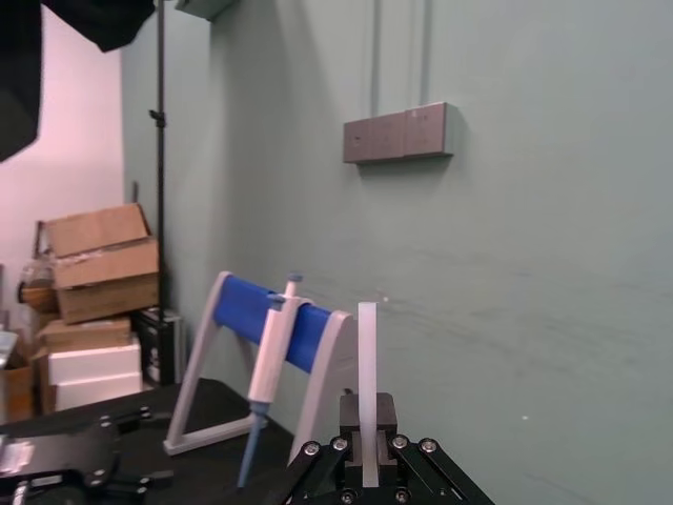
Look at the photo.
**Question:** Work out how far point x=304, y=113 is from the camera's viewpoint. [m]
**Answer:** 1.067 m

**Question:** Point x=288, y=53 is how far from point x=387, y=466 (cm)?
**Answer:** 116.2 cm

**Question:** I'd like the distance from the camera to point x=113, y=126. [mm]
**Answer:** 2428 mm

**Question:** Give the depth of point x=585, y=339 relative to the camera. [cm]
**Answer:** 59.4 cm

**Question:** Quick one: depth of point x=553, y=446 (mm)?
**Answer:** 632 mm

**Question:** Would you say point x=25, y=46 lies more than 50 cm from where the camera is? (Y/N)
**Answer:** Y

